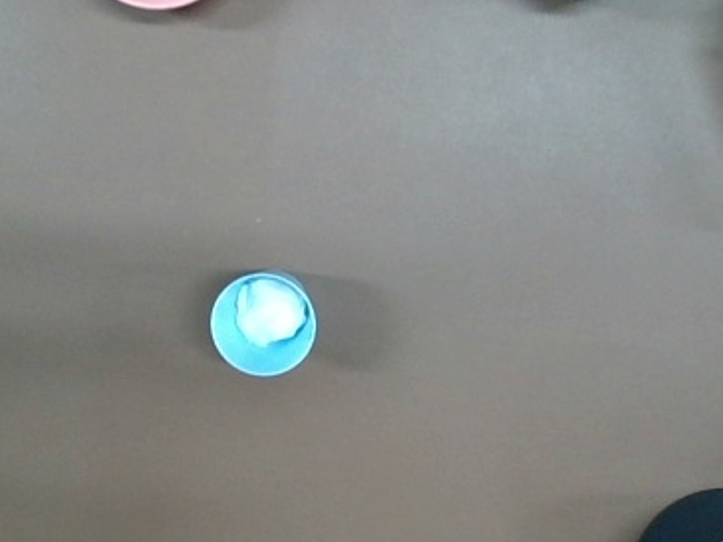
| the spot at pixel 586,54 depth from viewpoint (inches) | 23.9 |
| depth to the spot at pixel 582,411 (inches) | 25.8 |
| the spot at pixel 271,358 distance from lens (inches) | 23.7 |
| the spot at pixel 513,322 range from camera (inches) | 25.4 |
